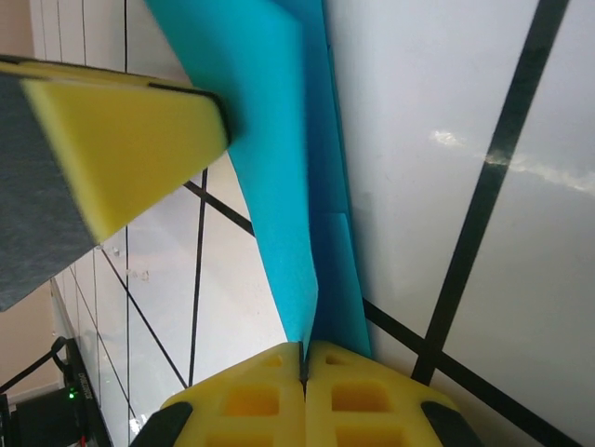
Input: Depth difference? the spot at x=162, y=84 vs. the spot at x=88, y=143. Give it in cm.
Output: ~3.1 centimetres
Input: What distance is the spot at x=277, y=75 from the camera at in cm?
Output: ~8.3 centimetres
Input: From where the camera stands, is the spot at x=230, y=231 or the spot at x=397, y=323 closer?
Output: the spot at x=397, y=323
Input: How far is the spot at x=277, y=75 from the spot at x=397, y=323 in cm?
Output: ~6.0 centimetres
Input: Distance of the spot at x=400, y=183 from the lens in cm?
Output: ~7.3 centimetres
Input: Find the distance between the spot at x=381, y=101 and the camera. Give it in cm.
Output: ~7.4 centimetres
